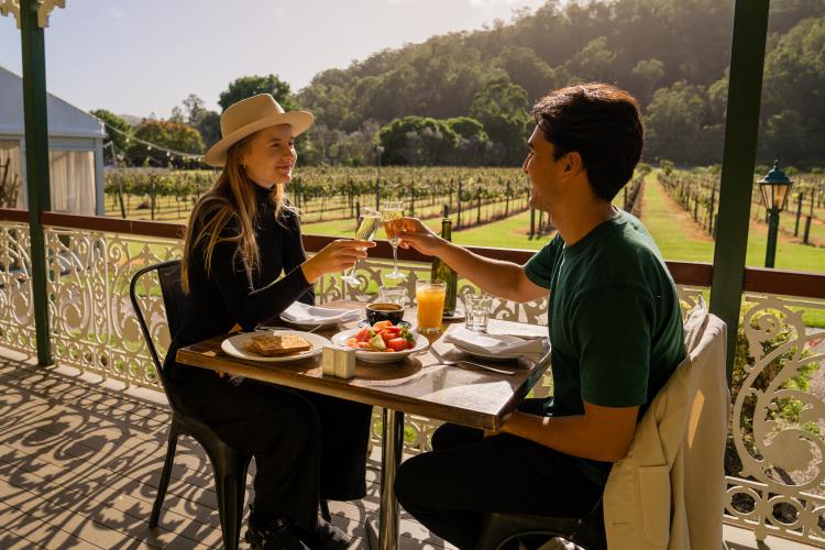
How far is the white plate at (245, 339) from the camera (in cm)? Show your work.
Edge pixels: (220, 345), (329, 345)
Actual span ≈ 29.0 cm
Span in pixels = 329 − 220 = 109 px
Focal length ≈ 600 px
Depth = focal length × actual span ÷ span in pixels = 600 × 29.0 ÷ 109 = 159.6 cm
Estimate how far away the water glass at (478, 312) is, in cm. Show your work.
Edge pixels: (478, 293), (478, 332)
Actual span ≈ 11.5 cm
Span in pixels = 332 − 293 = 39 px
Depth = focal length × actual span ÷ span in pixels = 600 × 11.5 ÷ 39 = 176.9 cm
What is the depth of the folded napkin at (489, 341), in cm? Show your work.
Edge pixels: (445, 338), (543, 351)
Actual span ≈ 26.3 cm
Span in pixels = √((543 − 445)² + (351 − 338)²) = 99 px
Depth = focal length × actual span ÷ span in pixels = 600 × 26.3 ÷ 99 = 159.4 cm
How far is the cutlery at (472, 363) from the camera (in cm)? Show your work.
Edge pixels: (428, 349), (514, 374)
Actual span ≈ 22.8 cm
Span in pixels = √((514 − 428)² + (374 − 349)²) = 90 px
Depth = focal length × actual span ÷ span in pixels = 600 × 22.8 ÷ 90 = 152.0 cm
